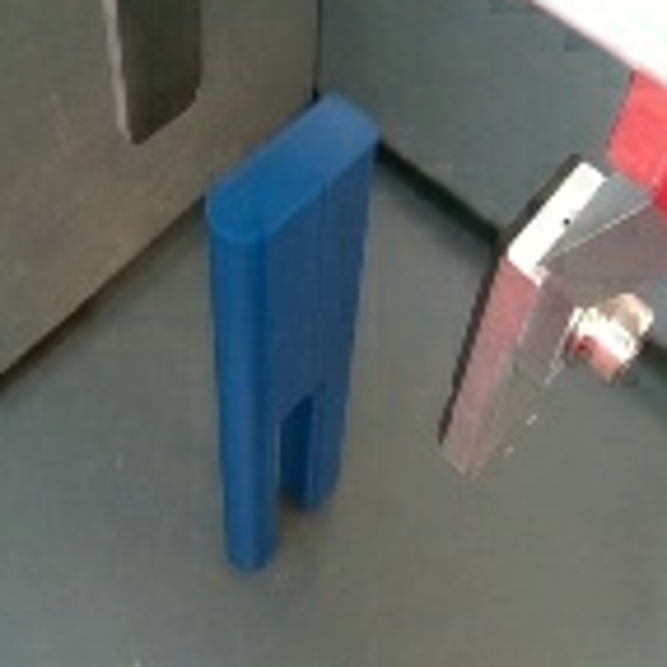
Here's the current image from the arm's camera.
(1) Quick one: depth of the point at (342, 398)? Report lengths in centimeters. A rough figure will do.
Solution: 20
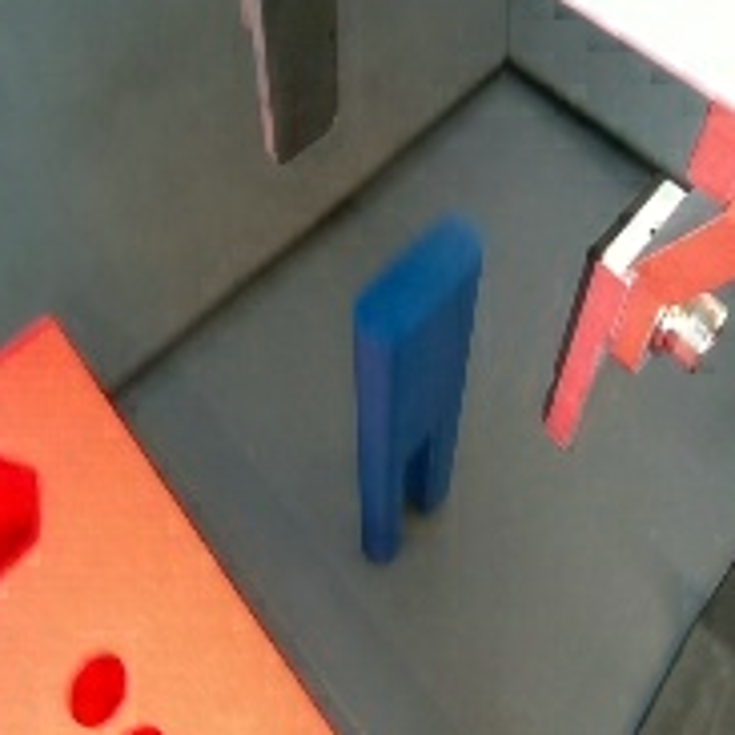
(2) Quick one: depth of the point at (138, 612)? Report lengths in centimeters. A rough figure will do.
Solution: 17
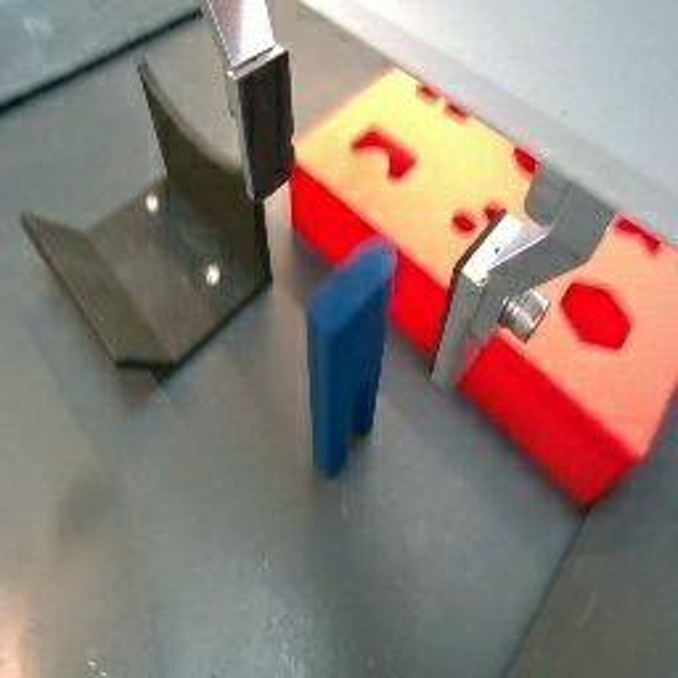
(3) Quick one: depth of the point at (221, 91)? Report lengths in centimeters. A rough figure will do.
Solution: 39
